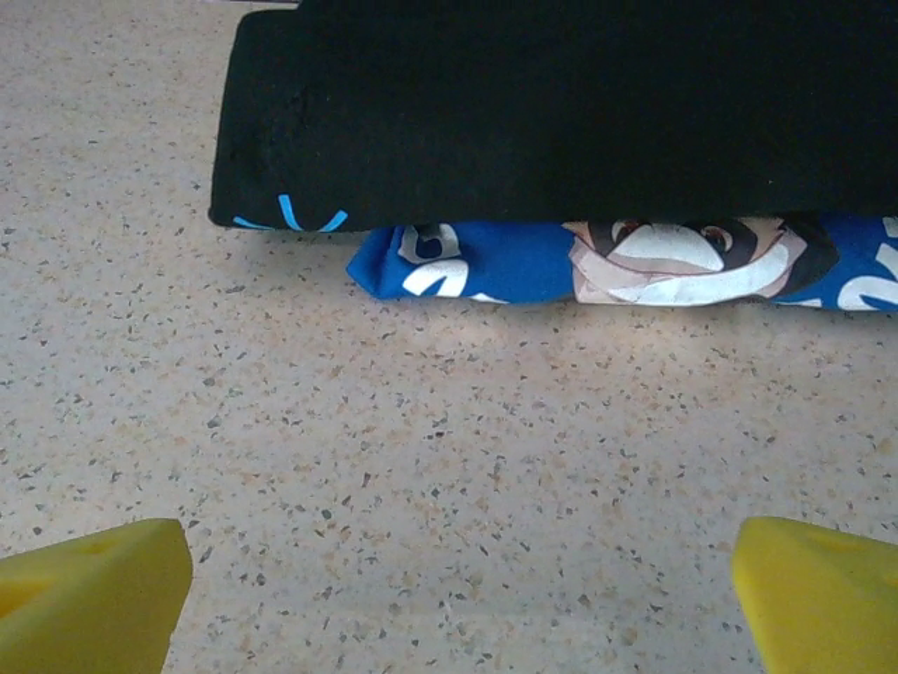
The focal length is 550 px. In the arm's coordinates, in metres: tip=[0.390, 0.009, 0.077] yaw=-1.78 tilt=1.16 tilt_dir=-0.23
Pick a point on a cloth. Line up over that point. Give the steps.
Cloth: pixel (831, 260)
Going straight down, the gripper lands at: (445, 637)
Offset right in the picture ~ 0.134 m
Offset up in the picture ~ 0.113 m
Picture right, in the arm's axes = (cos(yaw), sin(yaw)) = (cos(-1.78), sin(-1.78)) = (-0.208, -0.978)
Picture up, in the arm's axes = (-sin(yaw), cos(yaw)) = (0.978, -0.208)
Move = offset right * picture right + offset up * picture up = 0.134 * (-0.208, -0.978) + 0.113 * (0.978, -0.208) = (0.083, -0.155) m
Goal = tip + move = (0.390, 0.009) + (0.083, -0.155) = (0.473, -0.146) m
Distance to move = sqrt(0.083**2 + (-0.155)**2) = 0.176 m
Lined up to begin with (within 0.02 m)? 0.176 >= 0.02, so no
